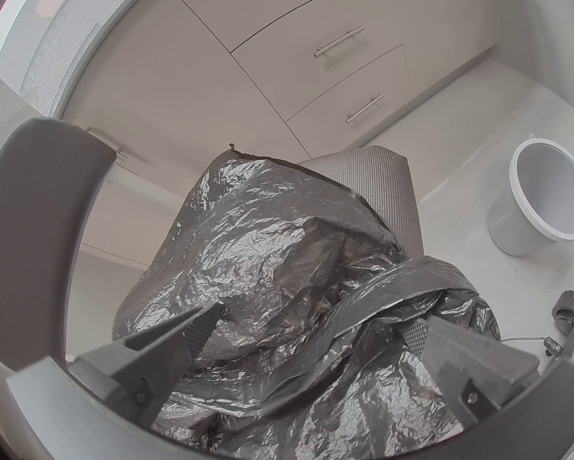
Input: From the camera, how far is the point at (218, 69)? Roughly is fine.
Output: 0.30 metres.
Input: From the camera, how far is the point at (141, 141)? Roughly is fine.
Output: 0.36 metres.
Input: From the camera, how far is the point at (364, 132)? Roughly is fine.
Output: 0.57 metres.
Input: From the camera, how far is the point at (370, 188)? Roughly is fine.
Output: 0.15 metres.
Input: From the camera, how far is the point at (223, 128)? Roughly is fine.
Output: 0.42 metres.
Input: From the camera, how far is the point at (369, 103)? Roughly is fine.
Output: 0.48 metres.
